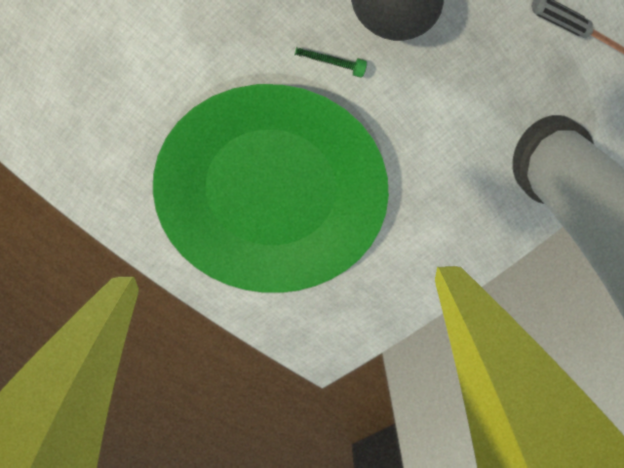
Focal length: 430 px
(1) distance from pixel <590, 23> to the bolt at <336, 61>?
A. 230 millimetres
B. 367 millimetres
C. 90 millimetres
D. 144 millimetres
Solution: A
(2) Distance of the screwdriver at <576, 24> relative to the plate at <270, 188>?
A. 452 millimetres
B. 313 millimetres
C. 652 millimetres
D. 217 millimetres
Solution: B
(3) Please determine how far apart pixel <214, 45> and pixel <337, 231> are.
A. 108 millimetres
B. 30 millimetres
C. 204 millimetres
D. 57 millimetres
Solution: C
(4) Do you think the bolt at <336, 61> or the plate at <270, 188> is closer to the camera?
A. the bolt
B. the plate
Solution: A
(5) Report the depth value at pixel <214, 45>.
A. 1262 millimetres
B. 314 millimetres
C. 629 millimetres
D. 156 millimetres
Solution: B
(6) Depth estimate for the screwdriver at <576, 24>, please.
A. 85 millimetres
B. 283 millimetres
C. 155 millimetres
D. 517 millimetres
Solution: B
(7) Straight-line distance, pixel <554, 177> to pixel <263, 303>?
A. 323 millimetres
B. 664 millimetres
Solution: A
(8) Estimate the real-world distance between pixel <233, 449> and pixel <429, 213>.
A. 1475 millimetres
B. 2338 millimetres
C. 3708 millimetres
D. 930 millimetres
Solution: B
